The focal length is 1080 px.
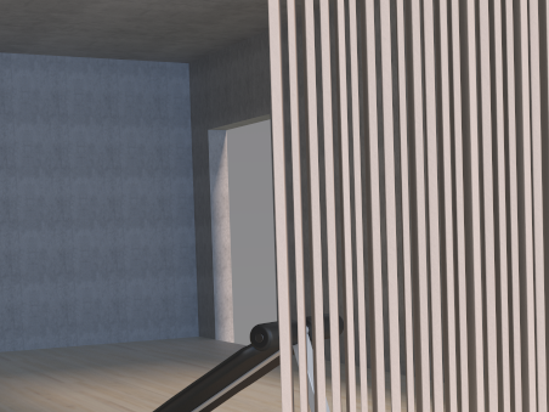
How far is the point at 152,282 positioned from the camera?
10.9 metres

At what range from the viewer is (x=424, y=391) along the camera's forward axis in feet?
6.10

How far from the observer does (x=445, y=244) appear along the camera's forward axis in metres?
1.90

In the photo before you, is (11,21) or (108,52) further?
(108,52)

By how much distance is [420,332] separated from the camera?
1864 mm

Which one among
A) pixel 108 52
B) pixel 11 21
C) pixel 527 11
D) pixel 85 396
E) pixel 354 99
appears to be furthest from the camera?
pixel 108 52

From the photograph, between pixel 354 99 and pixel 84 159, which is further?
pixel 84 159

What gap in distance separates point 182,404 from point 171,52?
737 cm

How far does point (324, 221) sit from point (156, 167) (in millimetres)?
2932

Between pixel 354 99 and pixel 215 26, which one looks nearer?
pixel 354 99

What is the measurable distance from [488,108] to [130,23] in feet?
24.3

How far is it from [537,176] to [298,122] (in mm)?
498

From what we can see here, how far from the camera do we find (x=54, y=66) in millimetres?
10556

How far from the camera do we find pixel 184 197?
435 inches

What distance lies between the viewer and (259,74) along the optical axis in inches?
377

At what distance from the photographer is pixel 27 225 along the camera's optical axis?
34.1 ft

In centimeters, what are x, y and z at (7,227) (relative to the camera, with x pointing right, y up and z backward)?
(-246, -21, -1031)

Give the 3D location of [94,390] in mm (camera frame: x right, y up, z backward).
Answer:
(-1210, -1248, -7336)

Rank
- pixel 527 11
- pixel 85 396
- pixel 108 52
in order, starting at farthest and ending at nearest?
1. pixel 108 52
2. pixel 85 396
3. pixel 527 11

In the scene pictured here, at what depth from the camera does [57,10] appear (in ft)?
27.9

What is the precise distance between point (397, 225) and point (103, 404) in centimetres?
235

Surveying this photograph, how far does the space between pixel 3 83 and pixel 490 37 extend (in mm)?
8874

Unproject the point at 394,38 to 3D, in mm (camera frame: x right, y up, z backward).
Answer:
(836, 1162, -7541)
